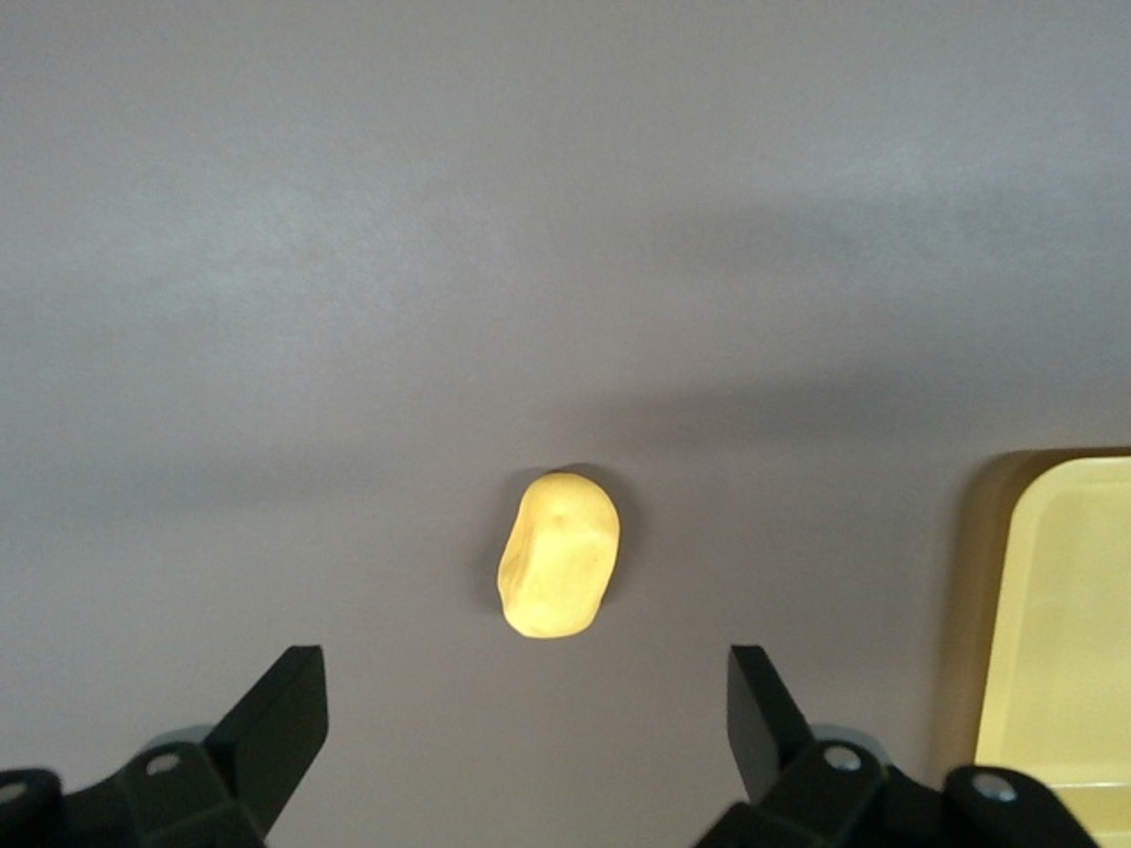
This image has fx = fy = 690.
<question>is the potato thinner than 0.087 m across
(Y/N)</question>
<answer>Y.</answer>
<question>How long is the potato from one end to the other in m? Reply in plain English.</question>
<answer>Somewhere around 0.091 m.</answer>
